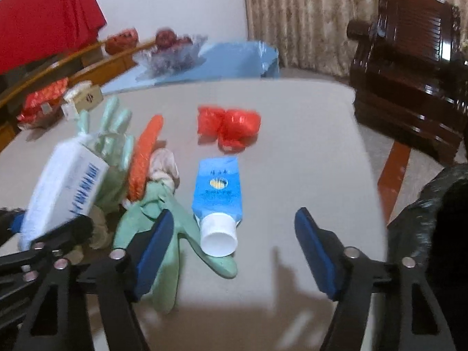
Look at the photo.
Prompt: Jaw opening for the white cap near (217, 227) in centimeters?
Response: Approximately 2.5 cm.

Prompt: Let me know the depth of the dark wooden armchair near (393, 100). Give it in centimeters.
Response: Approximately 87.8 cm.

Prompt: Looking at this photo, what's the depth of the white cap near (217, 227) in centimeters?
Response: Approximately 14.3 cm.

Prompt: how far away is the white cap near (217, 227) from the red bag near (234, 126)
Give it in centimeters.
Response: Approximately 14.5 cm.

